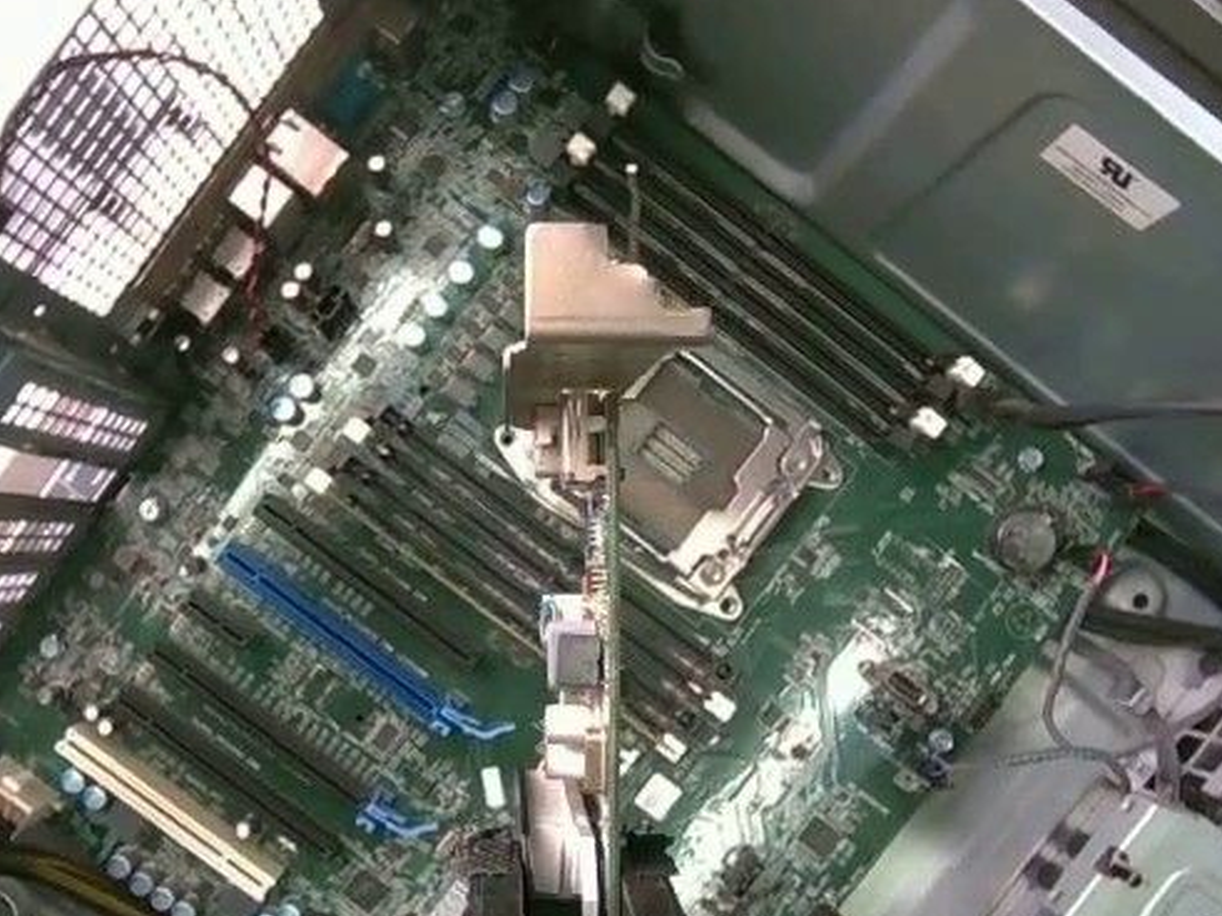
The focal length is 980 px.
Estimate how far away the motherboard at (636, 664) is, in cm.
33.2
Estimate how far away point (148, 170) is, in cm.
26.2
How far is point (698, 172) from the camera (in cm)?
32.5
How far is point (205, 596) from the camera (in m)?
0.33
